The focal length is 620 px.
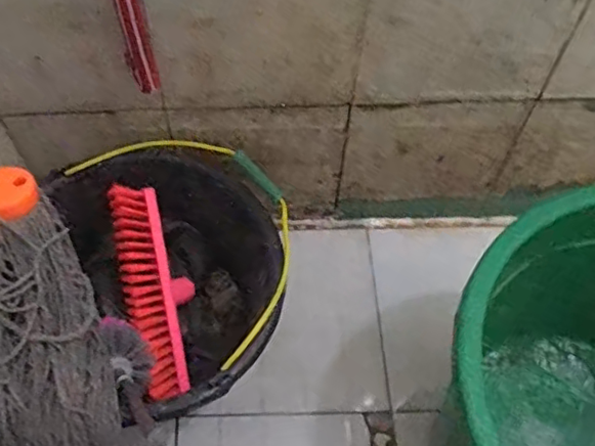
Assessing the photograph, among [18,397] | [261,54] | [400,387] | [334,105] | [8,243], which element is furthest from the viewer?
[400,387]

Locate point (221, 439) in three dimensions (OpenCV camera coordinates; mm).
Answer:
(-87, 247, 705)

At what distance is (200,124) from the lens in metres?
0.693

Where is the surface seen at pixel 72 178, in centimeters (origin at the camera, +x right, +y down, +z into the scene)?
(-23.8, -4.7, 64.4)

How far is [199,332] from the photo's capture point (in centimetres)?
70.8

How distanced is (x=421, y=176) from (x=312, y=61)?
24.7 cm

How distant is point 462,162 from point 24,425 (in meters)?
0.568

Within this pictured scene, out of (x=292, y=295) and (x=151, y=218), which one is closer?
(x=151, y=218)

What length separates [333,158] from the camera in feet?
2.513

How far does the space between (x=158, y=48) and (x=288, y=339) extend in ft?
1.218

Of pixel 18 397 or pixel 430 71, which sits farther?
pixel 430 71

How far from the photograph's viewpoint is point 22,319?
44.8 centimetres

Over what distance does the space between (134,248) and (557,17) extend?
47.2 cm

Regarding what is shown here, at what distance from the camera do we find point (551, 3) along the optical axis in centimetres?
58.3

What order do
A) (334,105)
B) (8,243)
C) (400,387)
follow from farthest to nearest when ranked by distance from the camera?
(400,387), (334,105), (8,243)

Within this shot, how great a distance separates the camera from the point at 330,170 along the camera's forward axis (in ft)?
2.573

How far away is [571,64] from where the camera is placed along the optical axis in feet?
2.150

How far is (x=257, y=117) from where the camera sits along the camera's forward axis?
69.3 centimetres

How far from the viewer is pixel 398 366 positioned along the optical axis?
30.27 inches

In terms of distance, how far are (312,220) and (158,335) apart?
1.008 ft

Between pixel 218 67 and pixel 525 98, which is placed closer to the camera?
pixel 218 67

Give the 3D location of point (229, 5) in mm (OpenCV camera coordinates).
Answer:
(-62, -199, 565)

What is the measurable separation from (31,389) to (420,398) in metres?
0.455
